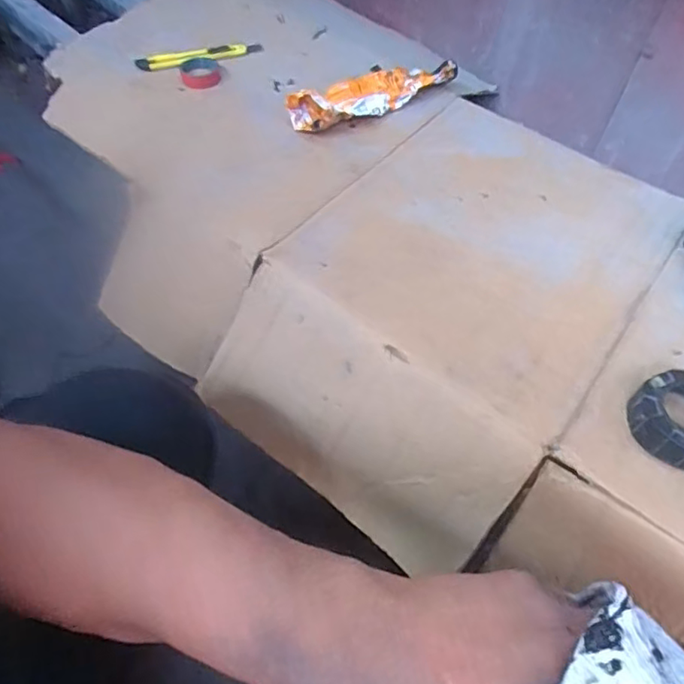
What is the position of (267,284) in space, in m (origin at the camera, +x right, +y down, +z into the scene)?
(-0.064, -0.049, 0.485)

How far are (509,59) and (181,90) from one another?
40.6 centimetres

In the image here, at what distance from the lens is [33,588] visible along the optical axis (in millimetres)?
264

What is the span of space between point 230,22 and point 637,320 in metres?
0.568

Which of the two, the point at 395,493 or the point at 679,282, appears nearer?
the point at 395,493

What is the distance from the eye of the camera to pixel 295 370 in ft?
1.560

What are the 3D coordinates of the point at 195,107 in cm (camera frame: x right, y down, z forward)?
(-15.4, -24.7, 59.0)

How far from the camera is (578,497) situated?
0.403 m

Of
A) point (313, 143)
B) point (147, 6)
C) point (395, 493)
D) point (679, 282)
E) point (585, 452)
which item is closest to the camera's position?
point (585, 452)

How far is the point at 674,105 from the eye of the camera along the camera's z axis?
63.3cm

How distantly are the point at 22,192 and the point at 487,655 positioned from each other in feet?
3.349

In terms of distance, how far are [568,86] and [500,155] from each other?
0.186 m

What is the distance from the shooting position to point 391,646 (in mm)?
229

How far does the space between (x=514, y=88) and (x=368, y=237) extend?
38.1cm

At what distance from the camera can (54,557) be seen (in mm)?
264

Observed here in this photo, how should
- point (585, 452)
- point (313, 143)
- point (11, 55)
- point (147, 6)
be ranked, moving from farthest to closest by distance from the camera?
1. point (11, 55)
2. point (147, 6)
3. point (313, 143)
4. point (585, 452)

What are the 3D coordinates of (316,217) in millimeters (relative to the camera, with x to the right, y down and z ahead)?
(-24, -114, 519)

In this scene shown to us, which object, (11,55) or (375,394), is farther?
(11,55)

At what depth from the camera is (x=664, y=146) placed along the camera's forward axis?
671 millimetres

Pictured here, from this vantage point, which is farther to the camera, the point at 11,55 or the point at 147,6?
the point at 11,55

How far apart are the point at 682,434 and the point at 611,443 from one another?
1.73 inches

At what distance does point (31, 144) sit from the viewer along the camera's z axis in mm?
980

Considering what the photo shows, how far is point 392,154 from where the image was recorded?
577mm
